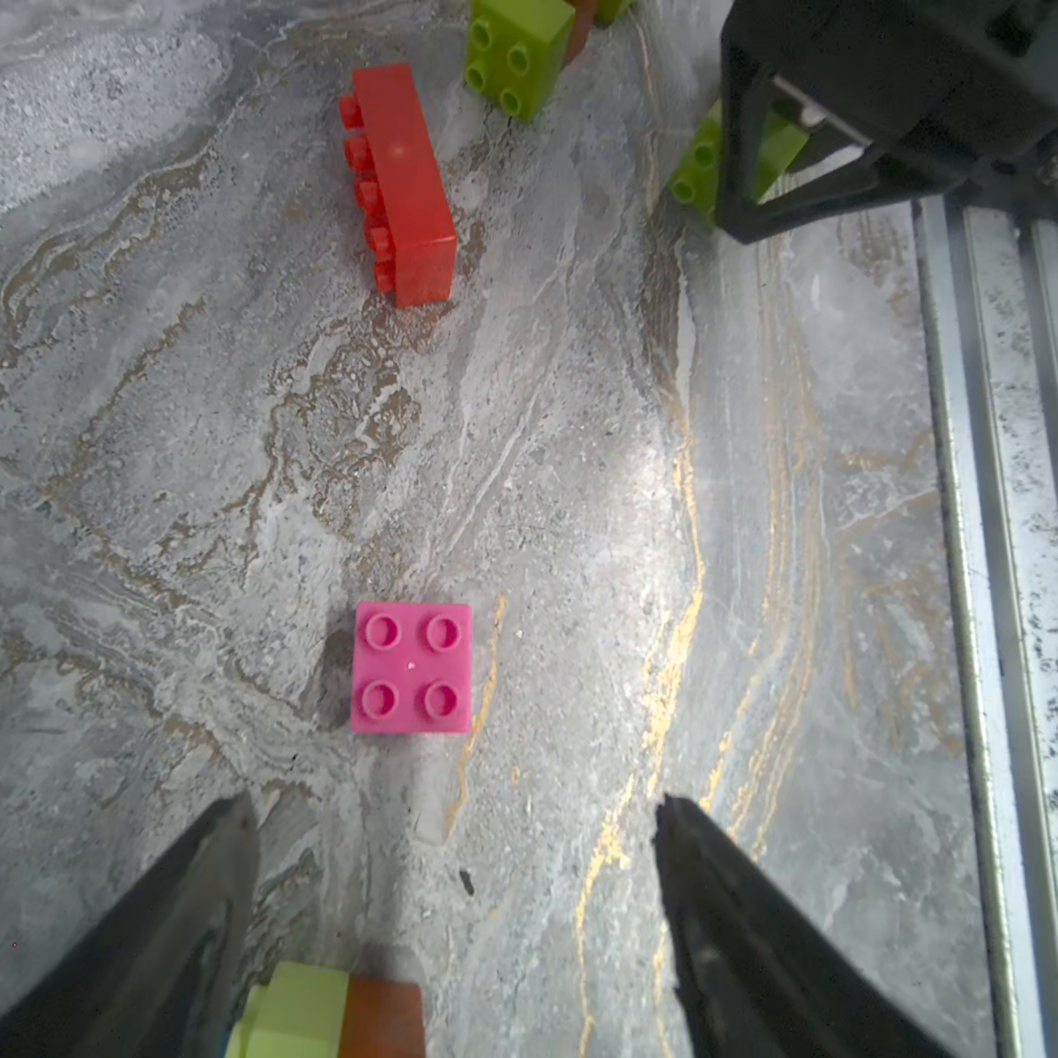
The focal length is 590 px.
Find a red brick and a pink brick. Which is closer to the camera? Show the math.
Red brick: at (405, 174), depth ≈ 17.5 cm
Pink brick: at (413, 670), depth ≈ 15.4 cm
Compare the depths: 15.4 < 17.5
Closer to the camera: pink brick
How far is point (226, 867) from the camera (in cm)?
8.4
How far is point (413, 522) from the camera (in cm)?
18.3
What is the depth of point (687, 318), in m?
0.210
